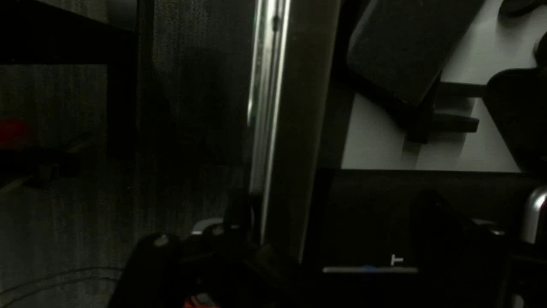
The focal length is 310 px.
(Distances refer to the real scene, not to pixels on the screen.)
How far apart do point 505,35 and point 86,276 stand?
125.3 centimetres

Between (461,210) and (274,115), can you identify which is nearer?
(274,115)

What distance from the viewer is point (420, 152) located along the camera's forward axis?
19.9 centimetres

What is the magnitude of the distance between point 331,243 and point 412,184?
5.9 cm

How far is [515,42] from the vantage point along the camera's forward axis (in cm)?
18.9

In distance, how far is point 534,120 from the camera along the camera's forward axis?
18.2 cm

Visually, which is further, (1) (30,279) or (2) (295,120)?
(1) (30,279)

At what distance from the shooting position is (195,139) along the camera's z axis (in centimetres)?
97.4

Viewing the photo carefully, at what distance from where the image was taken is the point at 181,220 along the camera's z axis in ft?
3.441

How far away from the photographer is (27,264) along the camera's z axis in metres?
1.014

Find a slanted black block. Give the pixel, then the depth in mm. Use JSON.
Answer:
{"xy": [397, 47], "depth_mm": 169}

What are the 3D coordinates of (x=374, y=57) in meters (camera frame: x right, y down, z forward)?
(0.054, -0.052, 0.168)

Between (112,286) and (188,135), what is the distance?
597mm

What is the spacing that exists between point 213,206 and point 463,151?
92.7 centimetres

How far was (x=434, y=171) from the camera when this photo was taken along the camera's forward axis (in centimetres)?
19.0

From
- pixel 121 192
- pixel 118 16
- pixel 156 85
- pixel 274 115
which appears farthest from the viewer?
pixel 121 192

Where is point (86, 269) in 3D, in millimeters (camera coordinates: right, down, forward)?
(-629, 378, 1046)

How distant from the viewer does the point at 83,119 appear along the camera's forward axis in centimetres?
90.6
